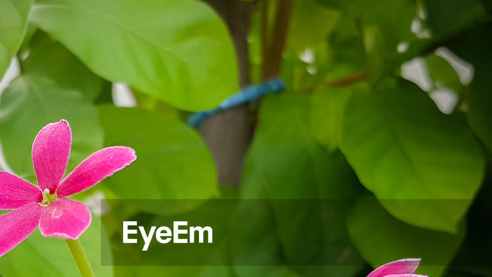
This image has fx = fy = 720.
Measure the straight-line distance from the pink flower @ (37, 197) to the blue ribbon on branch @ (239, 100).
1: 7.3 inches 2: 2.8 inches 3: 4.6 inches
3
Check: the pink flower @ (37, 197) nearer than 4 inches to camera?
1: Yes 2: No
2
camera to the dark green leaf @ (141, 37) distance pls
1: 9.0 inches 2: 5.1 inches
1
dist the dark green leaf @ (141, 37) to pixel (412, 155)?
1: 1.6 inches 2: 2.4 inches 3: 1.0 inches 4: 3.7 inches
4
For the log: distance between pixel (188, 54) and pixel (467, 188)?
1: 3.8 inches 2: 6.2 inches 3: 2.3 inches
1
Check whether the distance from the camera to the blue ribbon on branch exceeds 5.5 inches.
1: No 2: Yes
2
